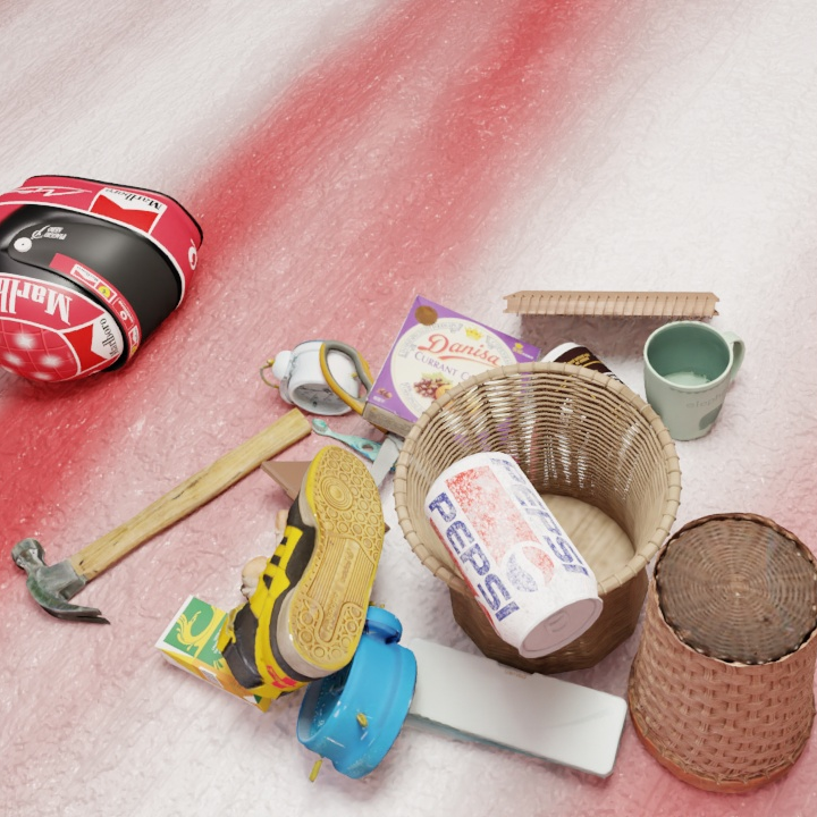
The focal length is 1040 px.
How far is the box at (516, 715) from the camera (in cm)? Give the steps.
Opposite edges: (415, 680), (620, 741)
Physical span parallel to the image plane ≈ 18.3 cm
Apparent span = sqrt((620 - 415)^2 + (741 - 680)^2) = 214 px
Distance from the camera = focal length * physical span / apparent span = 1040 * 18.3 / 214 = 88.9 cm
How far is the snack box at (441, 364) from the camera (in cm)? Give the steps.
Opposite edges: (412, 304), (538, 359)
Physical span parallel to the image plane ≈ 14.2 cm
Apparent span = sqrt((538 - 412)^2 + (359 - 304)^2) = 137 px
Distance from the camera = focal length * physical span / apparent span = 1040 * 14.2 / 137 = 107.8 cm
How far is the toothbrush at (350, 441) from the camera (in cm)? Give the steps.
Opposite edges: (311, 426), (379, 453)
Physical span parallel to the image plane ≈ 7.8 cm
Apparent span = sqrt((379 - 311)^2 + (453 - 426)^2) = 73 px
Distance from the camera = focal length * physical span / apparent span = 1040 * 7.8 / 73 = 111.1 cm
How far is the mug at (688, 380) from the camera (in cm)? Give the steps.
Opposite edges: (689, 320), (689, 441)
Physical span parallel to the image plane ≈ 12.0 cm
Apparent span = 441 - 320 = 121 px
Distance from the camera = focal length * physical span / apparent span = 1040 * 12.0 / 121 = 103.1 cm
